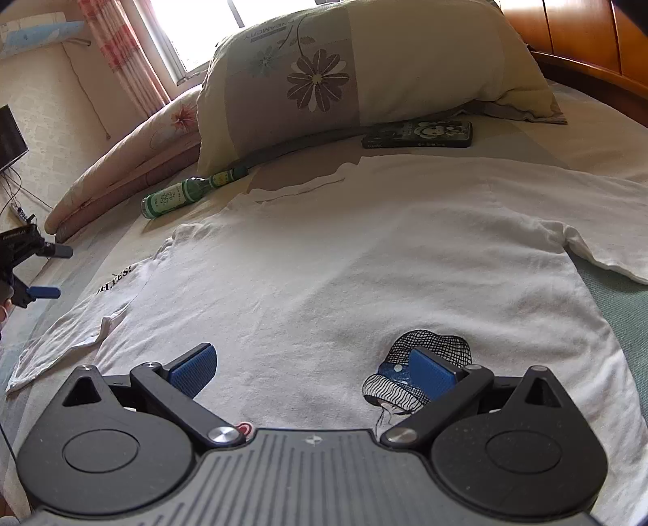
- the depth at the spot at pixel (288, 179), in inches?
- 16.5 in.
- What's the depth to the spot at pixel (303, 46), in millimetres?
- 396 mm.
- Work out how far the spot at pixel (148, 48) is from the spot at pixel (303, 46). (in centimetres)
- 246.6 cm.
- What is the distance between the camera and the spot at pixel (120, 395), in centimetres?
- 7.7 cm.
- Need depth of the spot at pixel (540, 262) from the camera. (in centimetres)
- 16.1 cm.
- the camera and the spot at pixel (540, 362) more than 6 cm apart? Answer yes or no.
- Yes.
